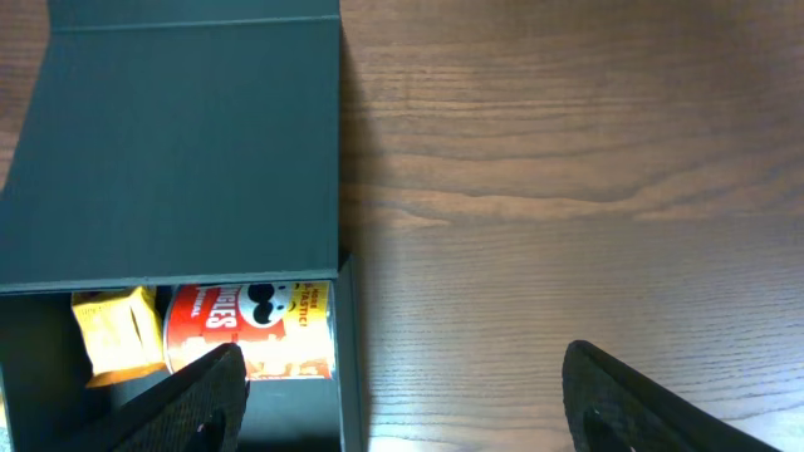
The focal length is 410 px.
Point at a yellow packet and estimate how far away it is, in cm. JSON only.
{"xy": [116, 314], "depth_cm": 27.2}
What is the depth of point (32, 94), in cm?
26.4
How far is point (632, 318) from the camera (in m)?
0.32
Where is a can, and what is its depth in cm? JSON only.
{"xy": [266, 315], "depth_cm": 24.0}
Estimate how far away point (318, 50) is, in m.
0.28
